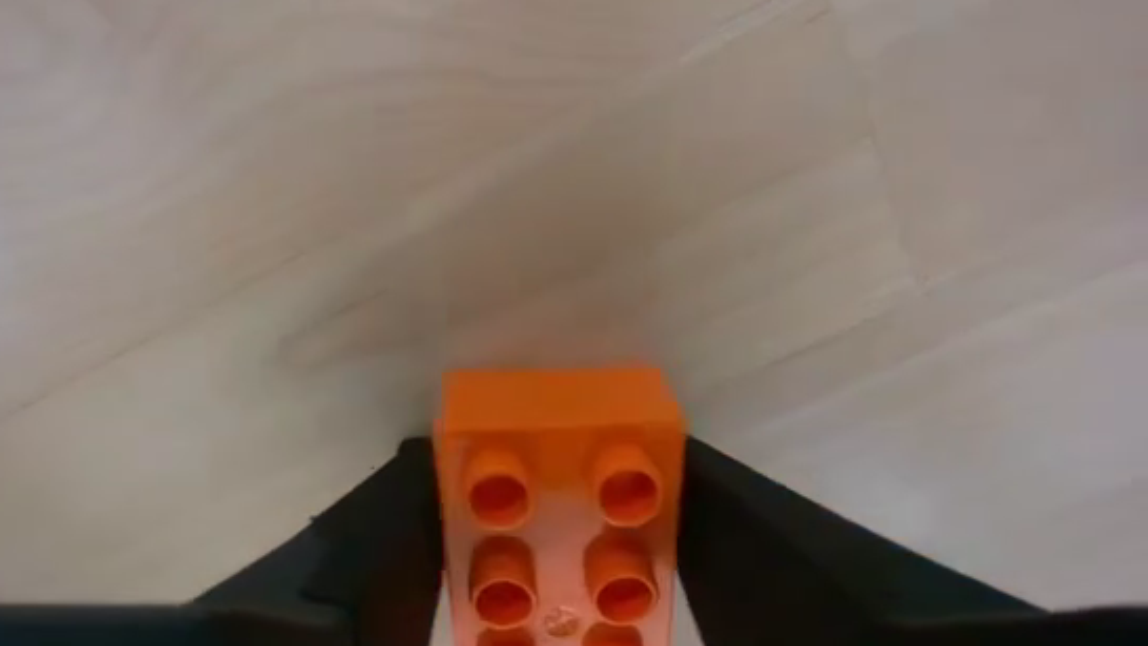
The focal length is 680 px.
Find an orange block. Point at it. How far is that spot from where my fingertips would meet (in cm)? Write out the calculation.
Where the fingertips would meet: pixel (544, 468), depth ~ 11.0 cm
Orange block: pixel (562, 440), depth ~ 8.7 cm
Ahead = object depth - fingertip depth = 8.7 - 11.0 = -2.3 cm
Right of the fingertips ~ 0.0 cm
Down from the fingertips ~ -0.7 cm
Total distance = sqrt(ahead**2 + right**2 + down**2) = sqrt((-2.3)**2 + 0.0**2 + (-0.7)**2) = 2.4 cm
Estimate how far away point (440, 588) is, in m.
0.107
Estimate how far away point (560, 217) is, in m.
0.098
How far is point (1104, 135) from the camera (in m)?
0.095
